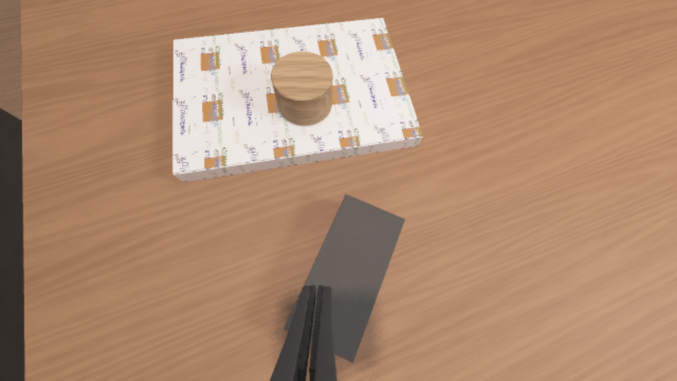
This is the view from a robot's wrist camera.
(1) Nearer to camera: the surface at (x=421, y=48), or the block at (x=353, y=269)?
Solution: The block at (x=353, y=269), it seems.
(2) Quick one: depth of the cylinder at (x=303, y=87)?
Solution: Maybe 22.5 centimeters.
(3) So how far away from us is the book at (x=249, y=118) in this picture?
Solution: It's about 25.6 centimeters away.
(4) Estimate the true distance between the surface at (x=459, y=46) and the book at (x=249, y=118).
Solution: Approximately 24.4 centimeters.
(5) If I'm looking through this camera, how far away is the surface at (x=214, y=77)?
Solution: Somewhere near 27.0 centimeters.
